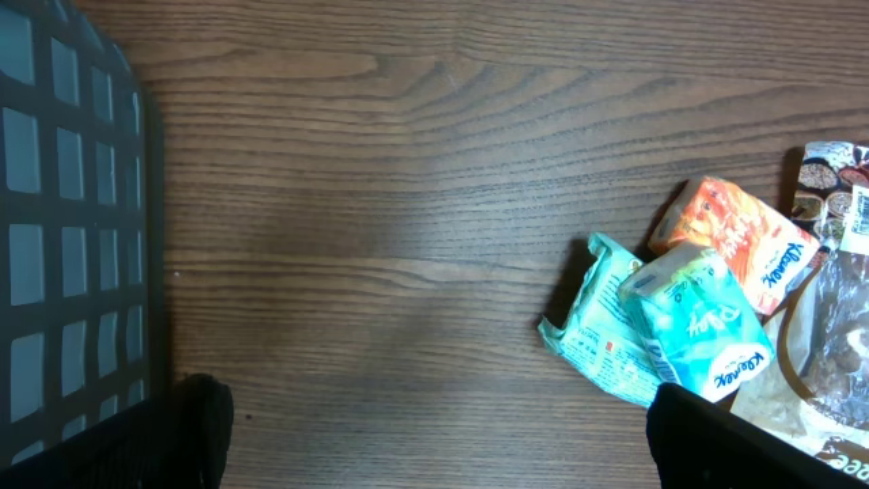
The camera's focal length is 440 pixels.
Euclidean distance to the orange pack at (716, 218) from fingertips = 229 millimeters
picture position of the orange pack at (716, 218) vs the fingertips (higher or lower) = higher
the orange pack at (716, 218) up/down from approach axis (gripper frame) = down: 24 millimeters
